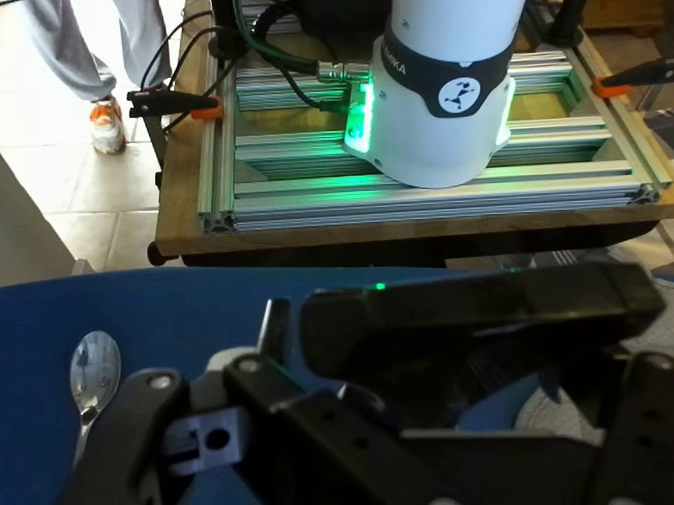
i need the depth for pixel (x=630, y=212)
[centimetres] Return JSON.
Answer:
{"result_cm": 61.4}
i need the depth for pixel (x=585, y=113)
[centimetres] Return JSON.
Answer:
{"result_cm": 65.2}
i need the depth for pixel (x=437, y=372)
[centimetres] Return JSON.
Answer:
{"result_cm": 11.4}
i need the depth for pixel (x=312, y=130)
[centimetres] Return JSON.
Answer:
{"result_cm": 64.9}
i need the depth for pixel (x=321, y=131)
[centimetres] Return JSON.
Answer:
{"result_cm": 64.6}
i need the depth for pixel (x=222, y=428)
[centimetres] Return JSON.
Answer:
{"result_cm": 11.4}
